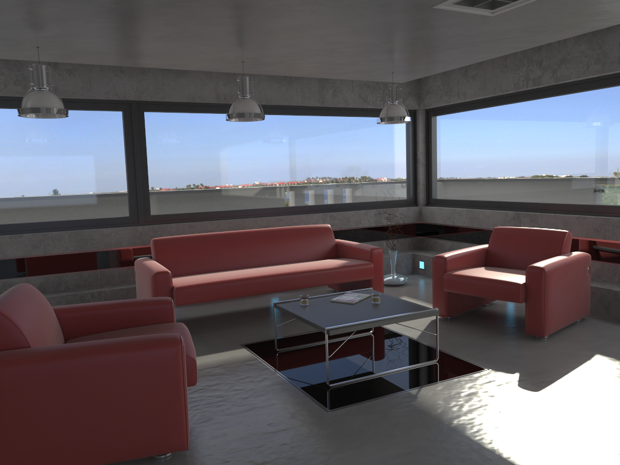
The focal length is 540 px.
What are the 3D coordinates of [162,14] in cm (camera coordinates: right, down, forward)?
(-101, -149, 367)

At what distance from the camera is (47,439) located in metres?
2.70

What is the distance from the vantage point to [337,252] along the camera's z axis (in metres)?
6.74

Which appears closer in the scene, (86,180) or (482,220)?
(86,180)

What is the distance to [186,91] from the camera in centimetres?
659

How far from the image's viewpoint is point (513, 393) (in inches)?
143

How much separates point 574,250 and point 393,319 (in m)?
3.13

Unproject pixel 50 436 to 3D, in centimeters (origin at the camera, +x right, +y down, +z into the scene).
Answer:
(-131, 103, 270)

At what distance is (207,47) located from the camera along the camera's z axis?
465cm

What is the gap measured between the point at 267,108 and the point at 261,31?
3.02 metres

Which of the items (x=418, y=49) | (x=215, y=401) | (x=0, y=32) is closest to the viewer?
(x=215, y=401)

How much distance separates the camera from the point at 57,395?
270 centimetres

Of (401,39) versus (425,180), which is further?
(425,180)

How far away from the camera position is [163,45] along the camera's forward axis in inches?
178

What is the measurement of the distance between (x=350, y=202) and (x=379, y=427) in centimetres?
503

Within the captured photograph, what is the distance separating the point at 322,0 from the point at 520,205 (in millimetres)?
4392

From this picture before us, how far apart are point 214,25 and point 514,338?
12.0 ft

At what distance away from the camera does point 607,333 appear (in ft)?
15.9

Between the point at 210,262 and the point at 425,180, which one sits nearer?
the point at 210,262

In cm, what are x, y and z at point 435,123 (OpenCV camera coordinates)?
(192, -166, 821)

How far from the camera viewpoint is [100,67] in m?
6.12

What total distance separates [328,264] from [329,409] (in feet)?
8.53

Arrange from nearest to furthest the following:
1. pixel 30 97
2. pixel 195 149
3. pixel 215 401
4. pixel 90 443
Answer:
pixel 90 443
pixel 215 401
pixel 30 97
pixel 195 149
